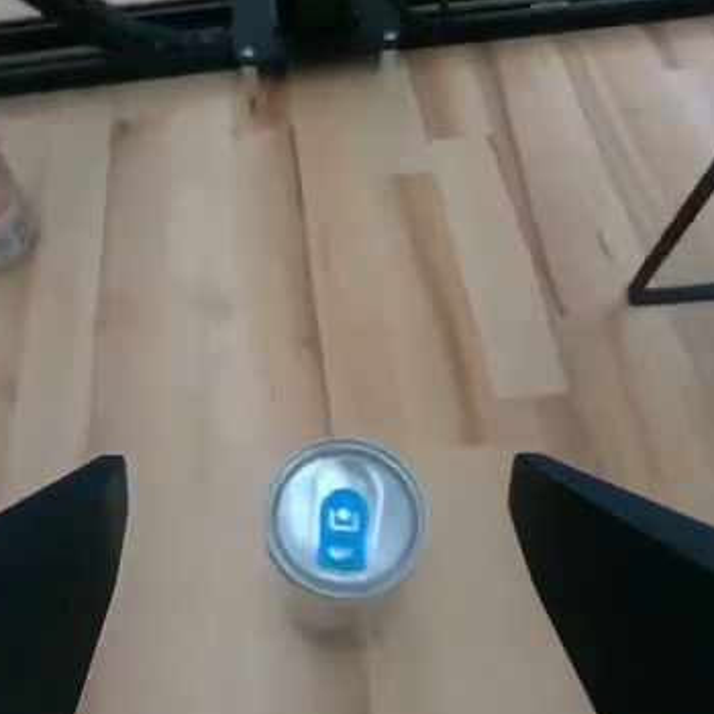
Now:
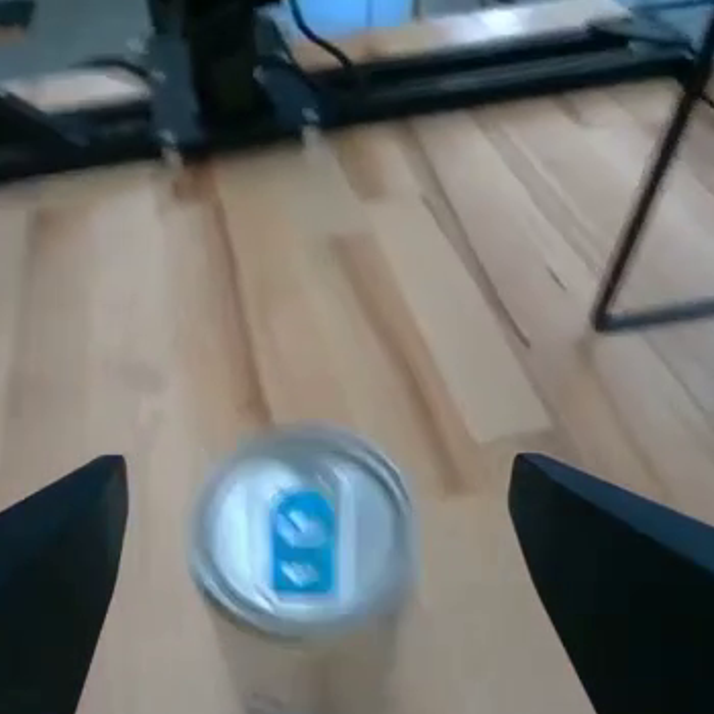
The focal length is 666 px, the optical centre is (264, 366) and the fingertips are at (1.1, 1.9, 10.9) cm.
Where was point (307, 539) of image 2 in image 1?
[346, 527]
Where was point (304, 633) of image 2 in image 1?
[338, 595]
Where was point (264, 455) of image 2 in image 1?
[320, 455]
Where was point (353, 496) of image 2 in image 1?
[383, 495]
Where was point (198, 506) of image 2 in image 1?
[270, 490]
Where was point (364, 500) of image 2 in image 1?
[390, 500]
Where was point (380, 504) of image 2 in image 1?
[402, 504]
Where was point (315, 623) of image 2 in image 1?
[346, 589]
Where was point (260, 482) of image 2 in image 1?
[317, 475]
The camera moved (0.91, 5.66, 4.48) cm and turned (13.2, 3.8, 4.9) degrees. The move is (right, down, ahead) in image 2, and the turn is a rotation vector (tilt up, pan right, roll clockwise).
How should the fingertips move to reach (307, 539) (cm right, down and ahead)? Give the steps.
Match in image 1: (346, 527)
Lens distortion: small
Without the rotation = (346, 527) rotated by (-13.2, -3.8, -4.9) degrees = (328, 694)
Disparity in y = 694 - 539 = 155 px
Pixels from centre = 694 - 366 = 328 px
Depth = (focal length * move down - pixels from centre * move ahead) / disparity = (666 * 5.66 - 328 * 4.48) / 155 = (3769.56 - 1469.44) / 155 = 2300.12 / 155 = 14.8 cm
Right of the camera = (x - centre x) * depth / focal length = (307 - 264) * 14.8 / 666 = 1.0 cm
Down from the camera = (y - centre y) * depth / focal length = (539 - 366) * 14.8 / 666 = 3.8 cm
Offset = (right, down, depth) - fingertips = (1.0, 3.8, 14.8) - (1.1, 1.9, 10.9) = (-0.1, 1.9, 3.9) cm
Between the fingers? no
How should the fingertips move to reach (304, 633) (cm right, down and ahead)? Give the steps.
Match in image 1: (338, 595)
Lens distortion: small
Without the rotation = (338, 595) rotated by (-13.2, -3.8, -4.9) degrees = (328, 776)
Disparity in y = 776 - 633 = 143 px
Pixels from centre = 776 - 366 = 410 px
Depth = (focal length * move down - pixels from centre * move ahead) / disparity = (666 * 5.66 - 410 * 4.48) / 143 = (3769.56 - 1836.8) / 143 = 1932.76 / 143 = 13.5 cm
Right of the camera = (x - centre x) * depth / focal length = (304 - 264) * 13.5 / 666 = 0.8 cm
Down from the camera = (y - centre y) * depth / focal length = (633 - 366) * 13.5 / 666 = 5.4 cm
Offset = (right, down, depth) - fingertips = (0.8, 5.4, 13.5) - (1.1, 1.9, 10.9) = (-0.3, 3.5, 2.6) cm
Between the fingers? no
